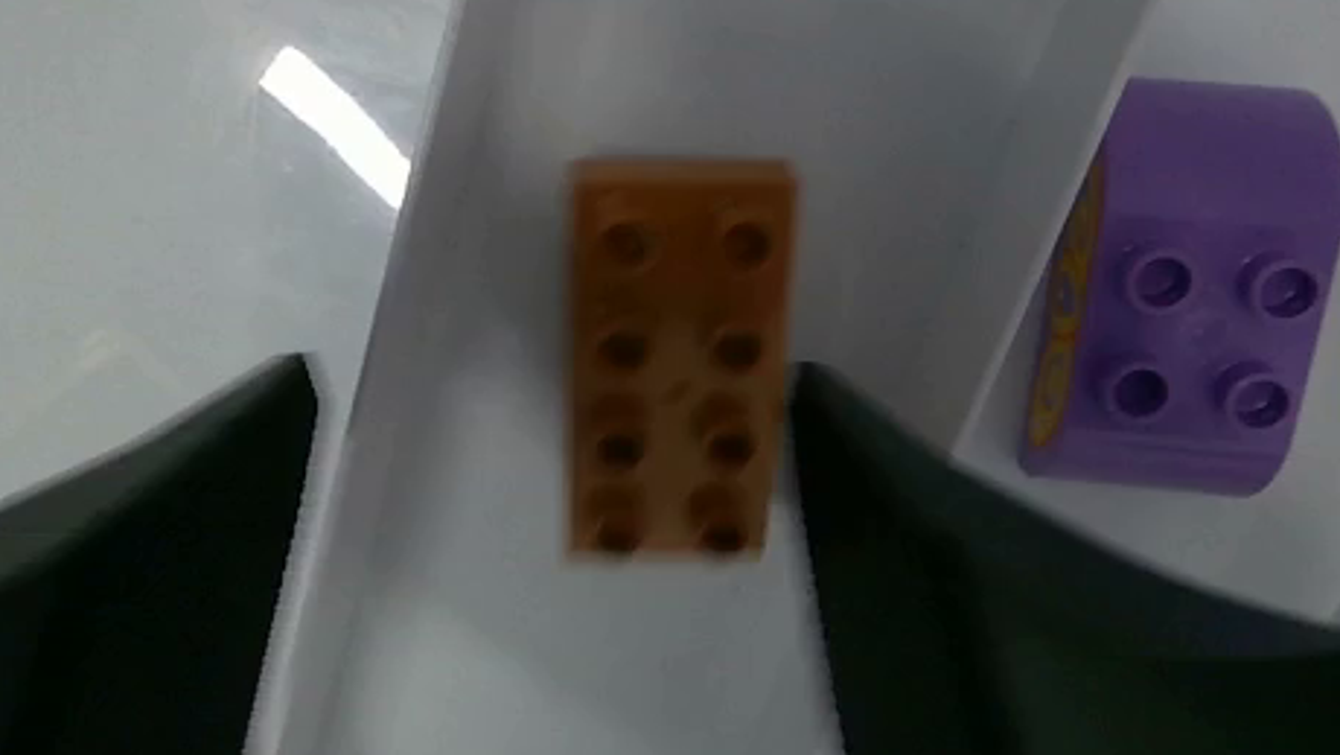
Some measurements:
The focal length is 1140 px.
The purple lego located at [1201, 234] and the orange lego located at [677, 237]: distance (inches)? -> It's about 2.7 in.
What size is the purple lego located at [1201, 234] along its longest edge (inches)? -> Roughly 2.3 in at its longest.
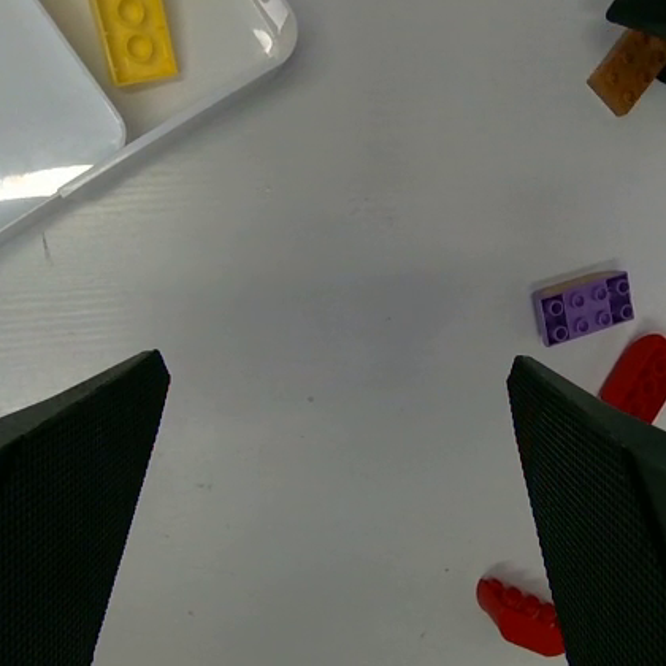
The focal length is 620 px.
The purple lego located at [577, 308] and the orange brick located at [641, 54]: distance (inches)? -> It's about 6.2 in.
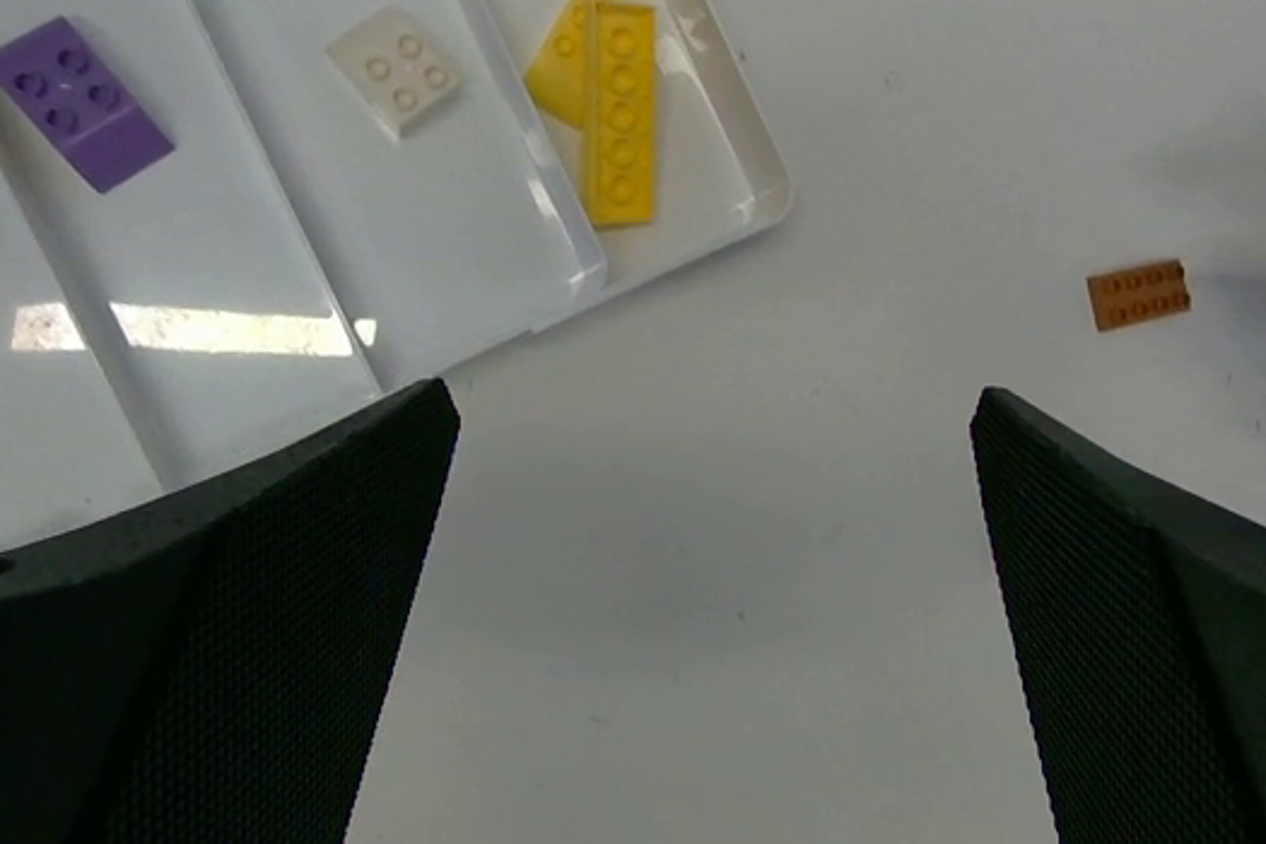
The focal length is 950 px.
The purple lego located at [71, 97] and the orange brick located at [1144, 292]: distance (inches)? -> It's about 20.5 in.
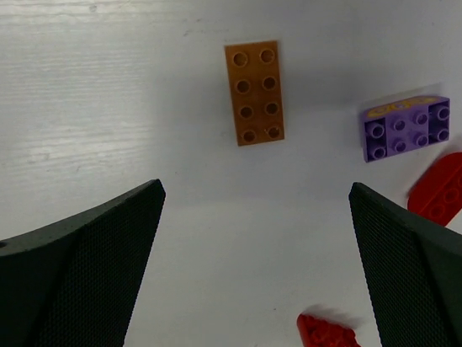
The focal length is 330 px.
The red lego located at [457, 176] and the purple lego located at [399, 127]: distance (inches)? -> It's about 2.6 in.
